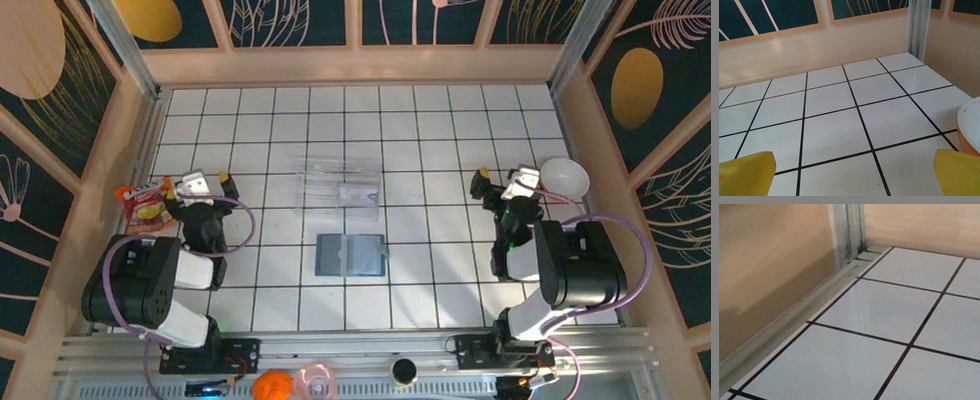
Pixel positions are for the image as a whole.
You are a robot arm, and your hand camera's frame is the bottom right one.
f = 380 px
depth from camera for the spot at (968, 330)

Depth: 33.0 cm.

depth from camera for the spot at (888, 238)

Depth: 54.8 cm.

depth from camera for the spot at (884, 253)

Depth: 49.3 cm.

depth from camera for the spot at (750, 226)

Depth: 41.2 cm.

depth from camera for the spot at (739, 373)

Depth: 31.3 cm.

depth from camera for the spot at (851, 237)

Depth: 55.6 cm.

